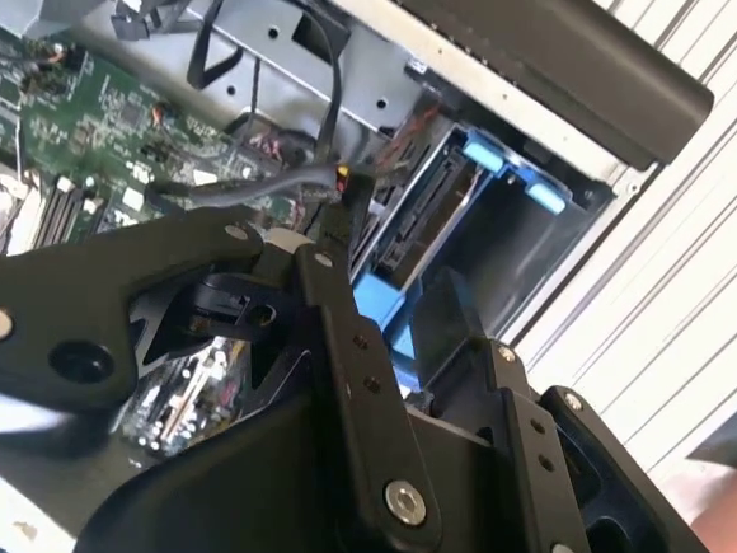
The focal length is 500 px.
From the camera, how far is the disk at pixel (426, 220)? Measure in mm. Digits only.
217
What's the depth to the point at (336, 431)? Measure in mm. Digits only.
72
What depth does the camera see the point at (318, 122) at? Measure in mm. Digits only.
338
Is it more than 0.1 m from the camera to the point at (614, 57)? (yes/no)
yes
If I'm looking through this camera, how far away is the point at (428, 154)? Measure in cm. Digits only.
20.9
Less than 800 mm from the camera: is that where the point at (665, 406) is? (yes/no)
yes
